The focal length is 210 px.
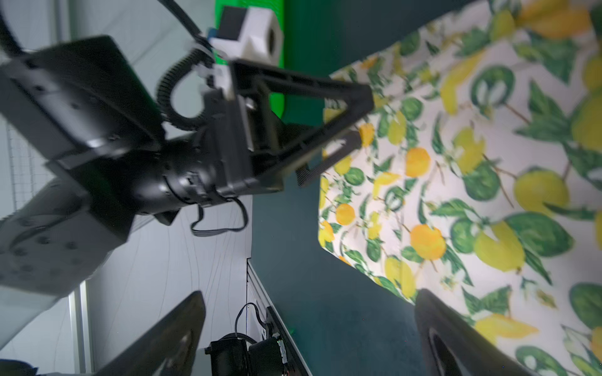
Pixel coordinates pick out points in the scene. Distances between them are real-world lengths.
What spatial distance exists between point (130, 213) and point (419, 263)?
0.225 metres

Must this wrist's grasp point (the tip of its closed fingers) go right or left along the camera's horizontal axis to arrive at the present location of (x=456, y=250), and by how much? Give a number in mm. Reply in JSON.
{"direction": "right", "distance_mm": 97}

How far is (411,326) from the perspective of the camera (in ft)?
0.602

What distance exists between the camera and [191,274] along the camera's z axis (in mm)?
629

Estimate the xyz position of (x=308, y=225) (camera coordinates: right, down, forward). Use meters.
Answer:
(0.000, 0.063, 0.337)

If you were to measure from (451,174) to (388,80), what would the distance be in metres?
0.097

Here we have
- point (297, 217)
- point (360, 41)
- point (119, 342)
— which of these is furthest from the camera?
point (119, 342)

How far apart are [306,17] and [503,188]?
0.347 metres

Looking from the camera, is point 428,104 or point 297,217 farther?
point 297,217

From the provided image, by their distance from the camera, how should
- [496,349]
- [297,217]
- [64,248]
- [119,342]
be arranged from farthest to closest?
[119,342], [297,217], [64,248], [496,349]

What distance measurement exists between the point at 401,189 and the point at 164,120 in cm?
19.0

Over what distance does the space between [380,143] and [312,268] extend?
0.218 m

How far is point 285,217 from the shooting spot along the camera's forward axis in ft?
1.371

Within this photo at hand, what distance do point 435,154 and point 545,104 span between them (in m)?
0.056

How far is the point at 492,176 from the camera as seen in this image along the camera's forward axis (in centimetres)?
12.2

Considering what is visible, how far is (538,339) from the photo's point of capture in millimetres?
108

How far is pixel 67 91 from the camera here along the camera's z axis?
0.118 m

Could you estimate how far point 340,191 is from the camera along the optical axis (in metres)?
0.238

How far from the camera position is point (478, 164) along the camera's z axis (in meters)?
0.128

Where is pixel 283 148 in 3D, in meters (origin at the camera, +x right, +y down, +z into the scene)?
(-0.013, -0.017, 0.111)

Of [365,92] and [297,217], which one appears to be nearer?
[365,92]

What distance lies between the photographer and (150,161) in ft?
0.518

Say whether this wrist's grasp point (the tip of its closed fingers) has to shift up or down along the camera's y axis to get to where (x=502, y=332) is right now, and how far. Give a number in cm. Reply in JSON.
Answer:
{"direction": "down", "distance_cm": 2.9}

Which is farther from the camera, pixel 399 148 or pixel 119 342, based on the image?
pixel 119 342

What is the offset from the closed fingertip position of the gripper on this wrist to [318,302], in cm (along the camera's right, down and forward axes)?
(1.5, 11.7, 22.2)

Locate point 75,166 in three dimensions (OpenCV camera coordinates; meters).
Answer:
(-0.145, -0.009, 0.131)

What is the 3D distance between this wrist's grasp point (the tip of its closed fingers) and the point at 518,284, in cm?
11.5
